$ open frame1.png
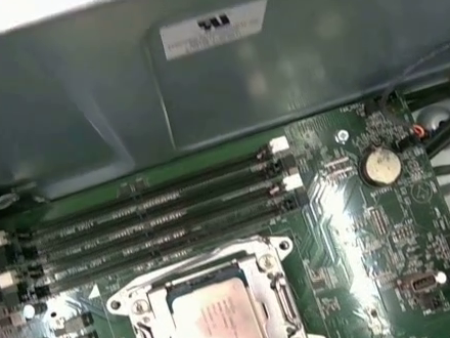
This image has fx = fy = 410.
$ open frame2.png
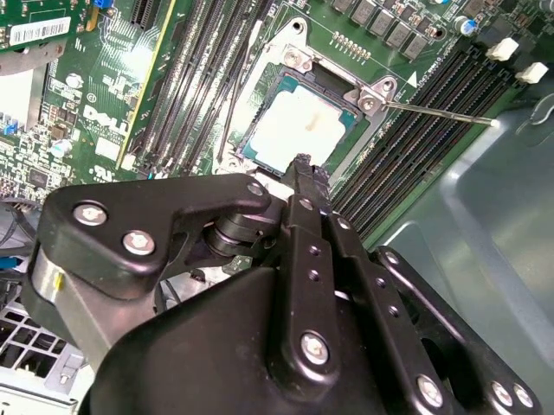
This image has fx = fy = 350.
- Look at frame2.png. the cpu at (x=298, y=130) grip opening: 4.3 cm.
